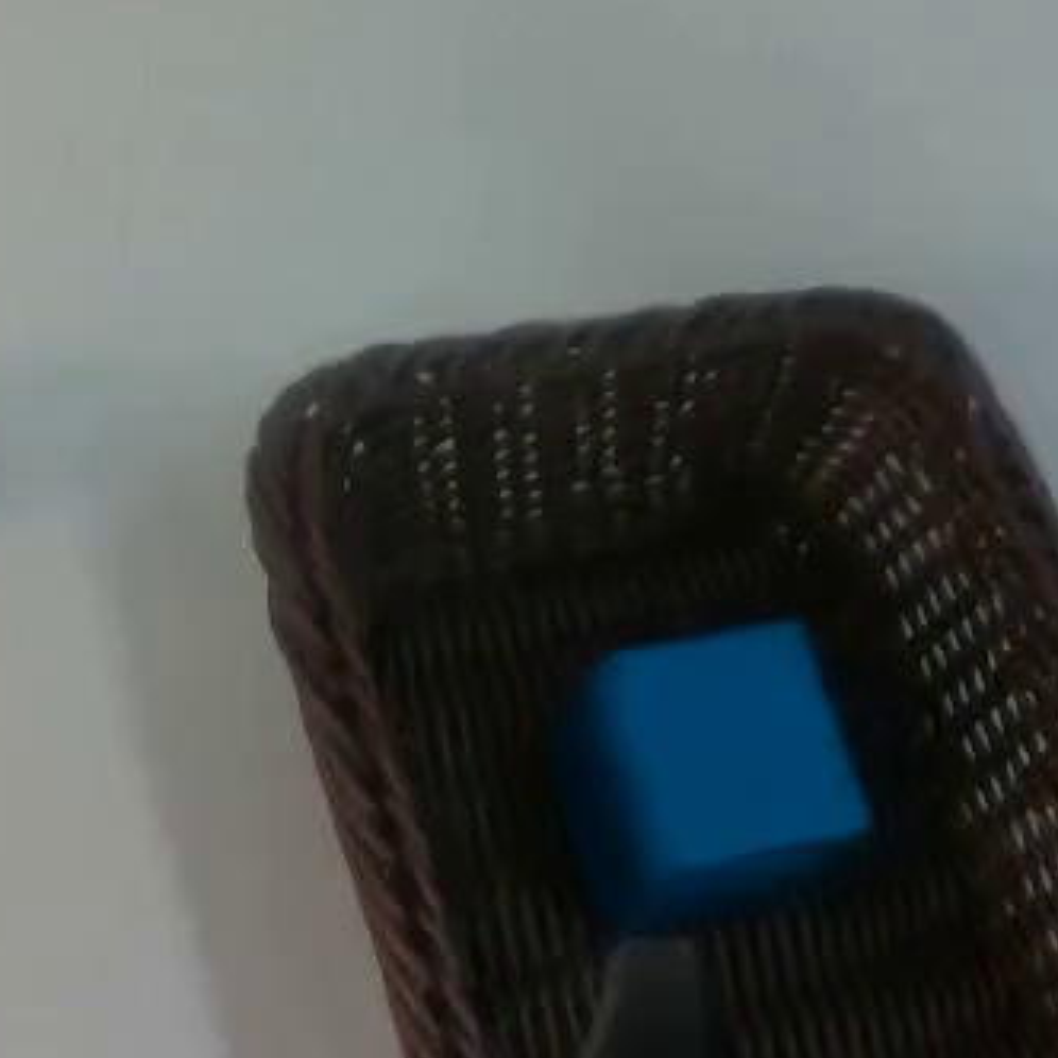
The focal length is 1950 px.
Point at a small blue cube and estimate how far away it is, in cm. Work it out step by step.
Location: (712, 785)
Edges: (568, 815), (839, 732)
Apparent span = √((839 − 568)² + (815 − 732)²) = 283 px
Actual span ≈ 6.5 cm
Distance from the camera = focal length × actual span / apparent span = 1950 × 6.5 / 283 = 44.8 cm
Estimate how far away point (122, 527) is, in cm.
48.7
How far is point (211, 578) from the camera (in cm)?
48.6
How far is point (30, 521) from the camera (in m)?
0.482
